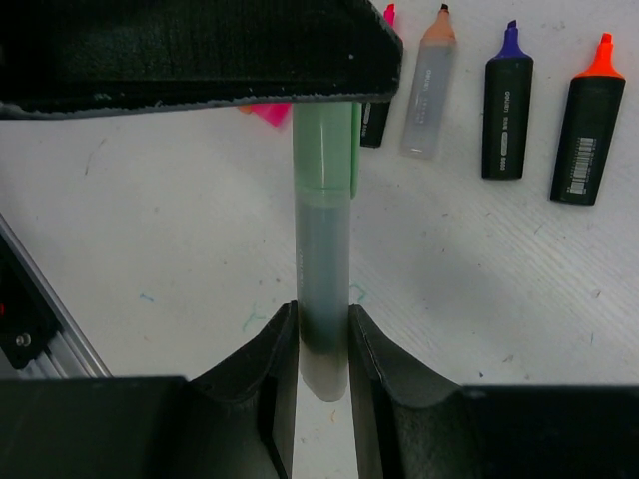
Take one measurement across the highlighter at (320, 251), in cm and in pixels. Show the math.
Actual size ≈ 1.7 cm
Edges: (296, 251), (348, 251)
Size in the image = 348 - 296 = 52 px
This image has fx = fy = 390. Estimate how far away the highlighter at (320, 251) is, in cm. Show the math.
Depth = focal length * actual size / size in the image = 390 * 1.7 / 52 = 12.8 cm
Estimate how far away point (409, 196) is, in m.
0.273
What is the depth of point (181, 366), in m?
0.338
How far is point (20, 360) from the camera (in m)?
0.391
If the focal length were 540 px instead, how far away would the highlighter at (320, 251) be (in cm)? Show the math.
Depth = focal length * actual size / size in the image = 540 * 1.7 / 52 = 17.7 cm
